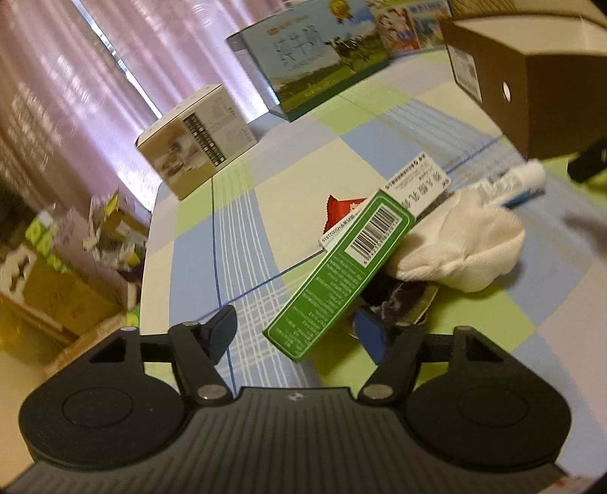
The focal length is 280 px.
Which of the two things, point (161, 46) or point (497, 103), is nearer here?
point (497, 103)

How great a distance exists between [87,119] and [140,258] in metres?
0.851

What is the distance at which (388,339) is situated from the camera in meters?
0.102

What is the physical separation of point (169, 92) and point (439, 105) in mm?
1280

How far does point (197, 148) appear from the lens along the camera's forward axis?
45.2cm

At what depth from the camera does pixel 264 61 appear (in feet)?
1.358

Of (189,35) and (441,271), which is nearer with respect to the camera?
(441,271)

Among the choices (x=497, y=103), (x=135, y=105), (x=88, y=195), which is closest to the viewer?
(x=497, y=103)

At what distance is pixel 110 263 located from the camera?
0.864 metres

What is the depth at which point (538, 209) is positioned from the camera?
7.12 inches

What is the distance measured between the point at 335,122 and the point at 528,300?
37.8cm

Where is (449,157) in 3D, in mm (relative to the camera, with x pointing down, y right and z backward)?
(-93, 169, -270)

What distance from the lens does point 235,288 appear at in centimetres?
28.8

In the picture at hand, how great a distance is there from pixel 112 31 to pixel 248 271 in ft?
4.617

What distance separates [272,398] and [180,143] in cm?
46.7

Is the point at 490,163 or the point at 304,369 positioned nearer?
the point at 304,369

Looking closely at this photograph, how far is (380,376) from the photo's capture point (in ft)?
0.212

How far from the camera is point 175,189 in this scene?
46.9 centimetres

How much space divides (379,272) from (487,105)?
286mm

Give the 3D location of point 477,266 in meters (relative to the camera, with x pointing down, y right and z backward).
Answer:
(0.014, 0.108, -0.145)

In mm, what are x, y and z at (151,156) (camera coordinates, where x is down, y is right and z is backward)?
(-144, -246, -419)

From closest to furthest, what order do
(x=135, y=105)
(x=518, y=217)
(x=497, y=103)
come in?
(x=518, y=217)
(x=497, y=103)
(x=135, y=105)

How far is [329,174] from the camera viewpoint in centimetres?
34.3
